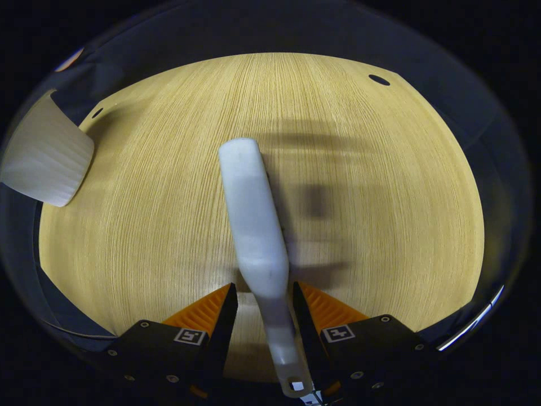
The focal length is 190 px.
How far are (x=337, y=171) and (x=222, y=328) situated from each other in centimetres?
18.4

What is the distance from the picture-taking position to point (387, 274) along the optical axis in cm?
14.2

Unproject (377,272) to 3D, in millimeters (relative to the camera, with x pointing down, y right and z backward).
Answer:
(77, 108, -144)

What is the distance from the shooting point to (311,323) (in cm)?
7.4

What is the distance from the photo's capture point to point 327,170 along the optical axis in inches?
7.07

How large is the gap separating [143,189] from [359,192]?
24.4 centimetres

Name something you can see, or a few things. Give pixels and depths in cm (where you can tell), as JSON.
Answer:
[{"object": "dustpan", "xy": [47, 155]}, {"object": "white small broom", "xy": [253, 214]}, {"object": "tabletop", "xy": [167, 214], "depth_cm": 16.7}]

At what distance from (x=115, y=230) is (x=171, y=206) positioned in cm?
9.5

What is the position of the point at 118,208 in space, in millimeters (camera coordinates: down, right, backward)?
(7, -196, -172)

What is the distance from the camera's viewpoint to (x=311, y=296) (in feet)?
0.339

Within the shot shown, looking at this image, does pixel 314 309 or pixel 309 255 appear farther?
pixel 309 255

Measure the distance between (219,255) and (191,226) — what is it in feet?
0.141

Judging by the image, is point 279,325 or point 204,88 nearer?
point 279,325

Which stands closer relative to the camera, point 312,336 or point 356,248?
point 312,336

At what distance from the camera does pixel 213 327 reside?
0.220 ft

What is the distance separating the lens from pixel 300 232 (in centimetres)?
16.1

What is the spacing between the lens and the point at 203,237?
161 millimetres

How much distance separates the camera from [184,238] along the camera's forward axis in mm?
160
